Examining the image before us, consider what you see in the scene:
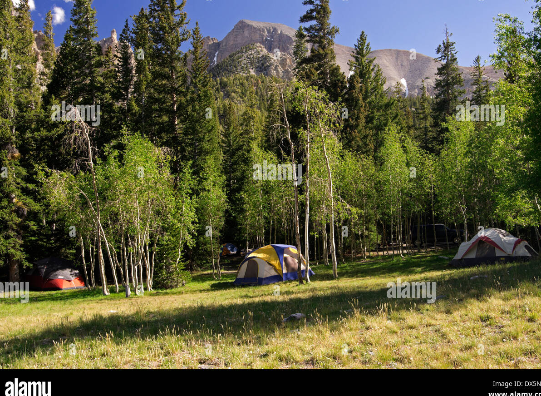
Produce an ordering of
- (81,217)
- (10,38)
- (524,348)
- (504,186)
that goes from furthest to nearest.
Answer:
(10,38)
(81,217)
(504,186)
(524,348)

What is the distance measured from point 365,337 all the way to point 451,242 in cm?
3559

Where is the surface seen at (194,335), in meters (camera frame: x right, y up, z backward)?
(-1.79, -3.24, -7.60)

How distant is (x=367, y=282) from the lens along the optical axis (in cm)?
1554

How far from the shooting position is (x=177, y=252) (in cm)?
2423

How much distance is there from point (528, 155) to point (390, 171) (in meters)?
15.6

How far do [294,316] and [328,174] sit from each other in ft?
36.0

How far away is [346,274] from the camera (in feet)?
70.0

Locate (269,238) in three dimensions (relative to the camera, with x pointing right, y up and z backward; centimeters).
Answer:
(-13, -502, -3995)

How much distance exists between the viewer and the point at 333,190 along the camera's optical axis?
22309mm

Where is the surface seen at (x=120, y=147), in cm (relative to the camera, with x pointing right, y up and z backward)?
(-1444, 491, -3103)

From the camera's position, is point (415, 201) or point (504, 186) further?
point (415, 201)

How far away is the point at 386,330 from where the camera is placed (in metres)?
6.79

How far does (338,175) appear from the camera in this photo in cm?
2568

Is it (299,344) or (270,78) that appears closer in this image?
(299,344)

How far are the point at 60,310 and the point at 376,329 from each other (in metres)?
14.7

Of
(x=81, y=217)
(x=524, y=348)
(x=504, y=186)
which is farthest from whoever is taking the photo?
(x=81, y=217)

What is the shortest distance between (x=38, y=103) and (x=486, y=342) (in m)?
36.3

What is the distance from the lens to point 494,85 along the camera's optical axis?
1941 centimetres

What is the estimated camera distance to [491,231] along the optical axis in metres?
18.1

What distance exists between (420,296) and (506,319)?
11.1ft

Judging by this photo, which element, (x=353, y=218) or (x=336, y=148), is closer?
(x=336, y=148)

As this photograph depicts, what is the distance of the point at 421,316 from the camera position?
7479 mm
